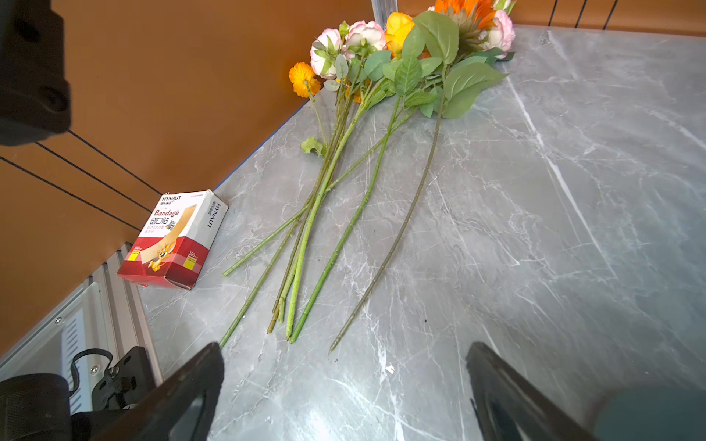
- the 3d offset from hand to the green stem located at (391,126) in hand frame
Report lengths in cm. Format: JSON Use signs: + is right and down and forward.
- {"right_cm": 7.1, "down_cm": -3.1, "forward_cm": 30.9}
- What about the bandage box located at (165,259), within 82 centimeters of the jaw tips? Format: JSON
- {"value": true}
